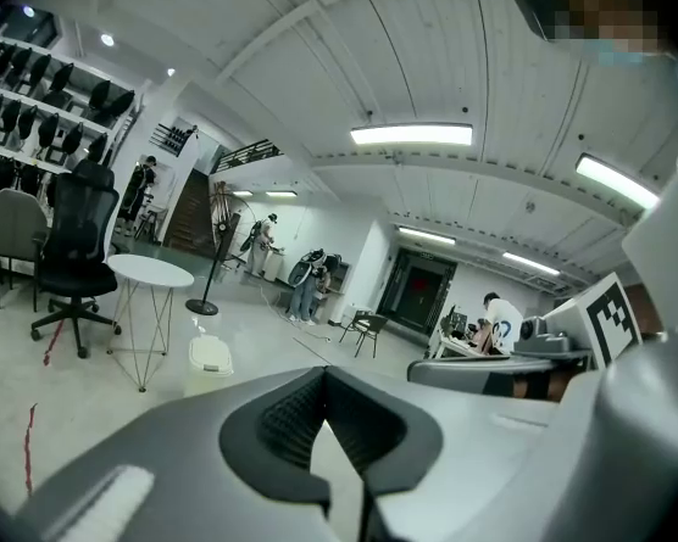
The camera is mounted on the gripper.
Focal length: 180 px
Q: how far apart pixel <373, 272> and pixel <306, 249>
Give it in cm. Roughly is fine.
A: 174
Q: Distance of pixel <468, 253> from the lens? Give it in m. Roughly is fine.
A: 4.20
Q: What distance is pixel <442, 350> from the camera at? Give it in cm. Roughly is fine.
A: 189
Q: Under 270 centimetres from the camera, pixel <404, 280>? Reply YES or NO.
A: NO
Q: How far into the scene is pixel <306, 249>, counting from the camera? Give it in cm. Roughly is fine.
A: 430
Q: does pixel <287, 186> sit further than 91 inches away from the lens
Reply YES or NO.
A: YES
